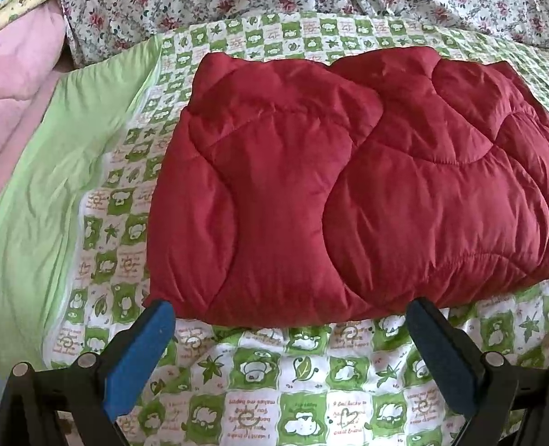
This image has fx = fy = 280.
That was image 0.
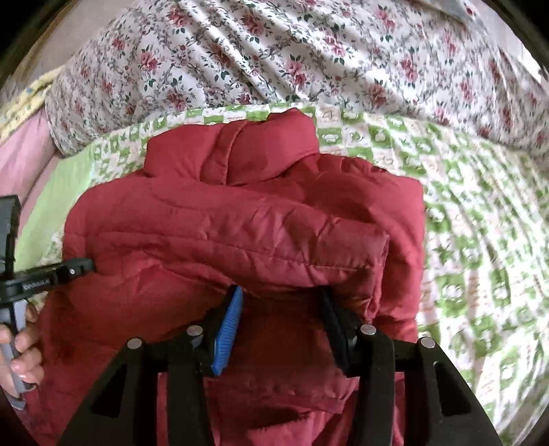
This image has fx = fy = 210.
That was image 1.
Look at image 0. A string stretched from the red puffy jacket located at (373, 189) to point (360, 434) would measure 195 millimeters.
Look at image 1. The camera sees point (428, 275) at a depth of 159 millimeters.
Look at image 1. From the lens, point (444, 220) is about 189 millimeters away.
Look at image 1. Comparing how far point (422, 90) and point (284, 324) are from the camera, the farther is point (422, 90).
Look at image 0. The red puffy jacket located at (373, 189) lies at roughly 183 millimeters from the camera.
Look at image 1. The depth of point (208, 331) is 74 millimeters.
